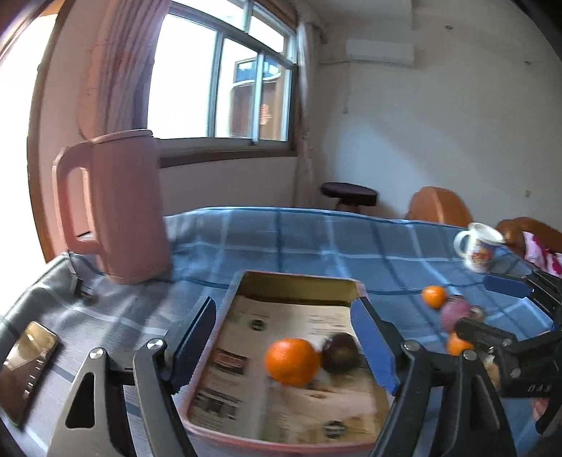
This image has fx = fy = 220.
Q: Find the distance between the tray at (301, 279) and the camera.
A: Around 26.8 cm.
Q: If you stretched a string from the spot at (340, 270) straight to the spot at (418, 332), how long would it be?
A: Around 16.7 cm.
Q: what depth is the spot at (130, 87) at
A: Around 62.8 cm.
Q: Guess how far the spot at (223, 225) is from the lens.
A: Around 42.2 cm.
